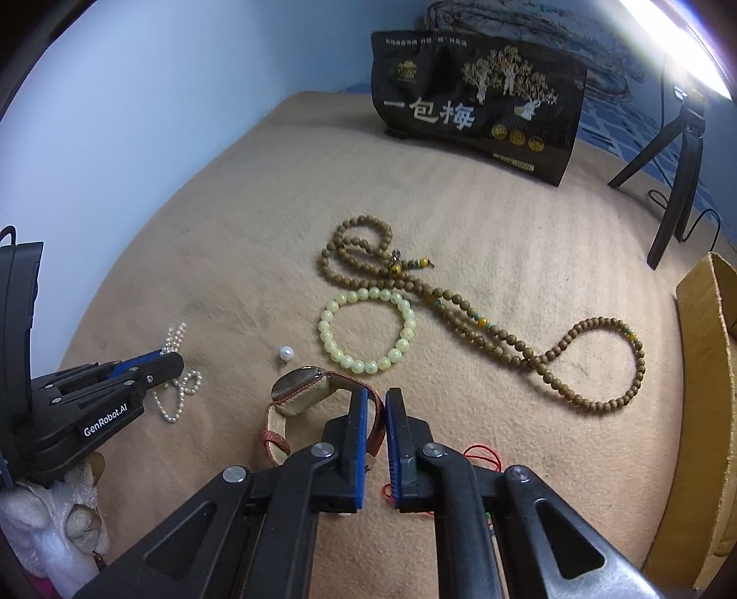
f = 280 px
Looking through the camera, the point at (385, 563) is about 0.108 m away.
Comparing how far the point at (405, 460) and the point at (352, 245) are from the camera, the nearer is the point at (405, 460).
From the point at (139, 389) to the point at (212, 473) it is 0.075 m.
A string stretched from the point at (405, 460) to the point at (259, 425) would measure 0.114 m.
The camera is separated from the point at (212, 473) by 0.143 m.
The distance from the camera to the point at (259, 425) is 0.155 m.
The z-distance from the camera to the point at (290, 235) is 0.228 m.
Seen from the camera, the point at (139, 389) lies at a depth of 0.106 m.
